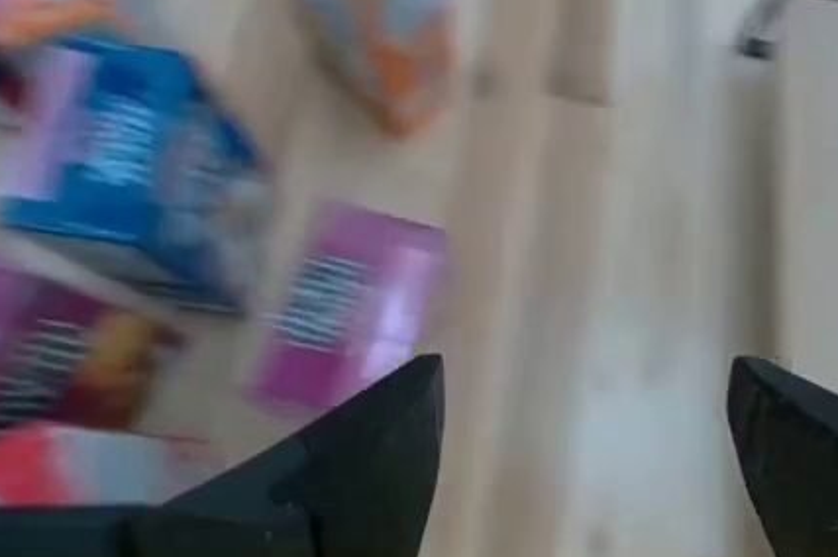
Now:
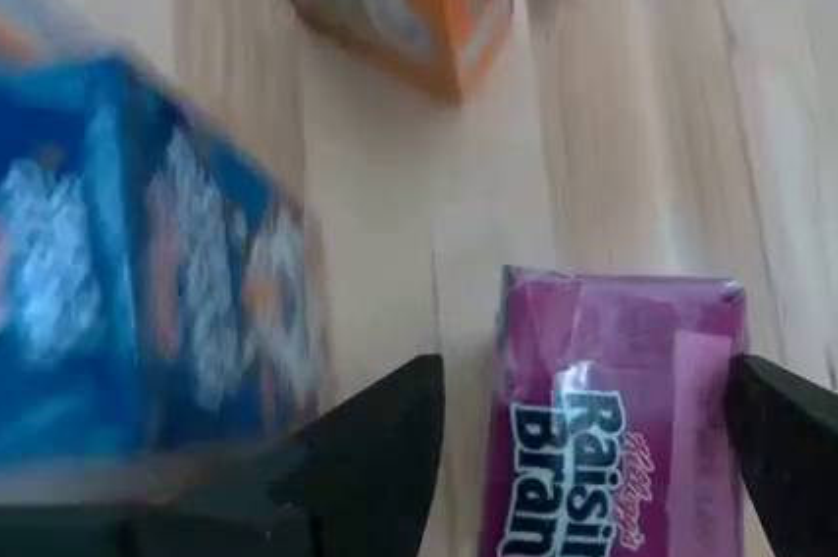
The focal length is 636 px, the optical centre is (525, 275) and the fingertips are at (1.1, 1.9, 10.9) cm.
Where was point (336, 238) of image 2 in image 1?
[298, 200]
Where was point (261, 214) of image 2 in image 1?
[244, 163]
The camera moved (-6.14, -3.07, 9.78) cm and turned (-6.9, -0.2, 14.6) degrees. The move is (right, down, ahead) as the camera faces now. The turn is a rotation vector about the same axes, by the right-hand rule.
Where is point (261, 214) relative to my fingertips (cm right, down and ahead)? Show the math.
In image 1: (244, 163)
Lens distortion: small
Corrected for the turn = (244, 163) rotated by (6.9, 0.2, -14.6) degrees = (211, 160)
Disparity in y = 160 - 214 = -54 px
Pixels from centre = 160 - 275 = -115 px
Depth = (focal length * move down - pixels from centre * move ahead) / disparity = (636 * (-3.07) - (-115) * 9.78) / (-54) = (-1952.52 - (-1124.7)) / (-54) = -827.82 / (-54) = 15.3 cm
Right of the camera = (x - centre x) * depth / focal length = (261 - 525) * 15.3 / 636 = -6.4 cm
Down from the camera = (y - centre y) * depth / focal length = (214 - 275) * 15.3 / 636 = -1.5 cm
From the fingertips = (right, down, depth) - fingertips = (-6.4, -1.5, 15.3) - (1.1, 1.9, 10.9) = (-7.5, -3.4, 4.4) cm
Is that point where the fingertips would close? no
